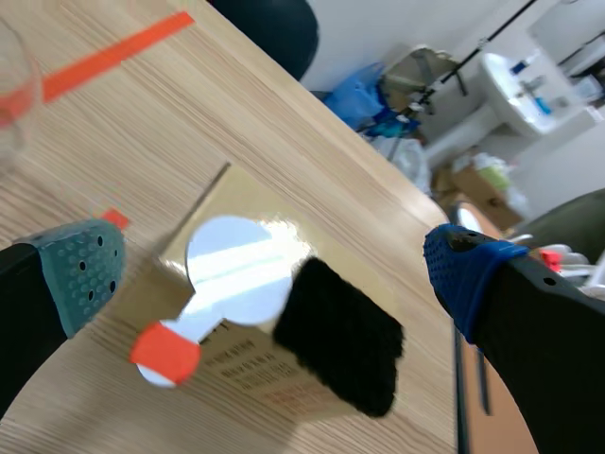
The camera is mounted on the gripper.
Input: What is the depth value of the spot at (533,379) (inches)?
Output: The spot at (533,379) sits about 2.9 inches away.
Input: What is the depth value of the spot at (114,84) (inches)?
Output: The spot at (114,84) sits about 14.3 inches away.
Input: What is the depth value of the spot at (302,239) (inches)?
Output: The spot at (302,239) sits about 10.5 inches away.
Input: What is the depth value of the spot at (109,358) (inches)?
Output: The spot at (109,358) sits about 9.8 inches away.
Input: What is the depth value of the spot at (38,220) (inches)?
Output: The spot at (38,220) sits about 10.4 inches away.
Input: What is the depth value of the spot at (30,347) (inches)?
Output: The spot at (30,347) sits about 3.2 inches away.
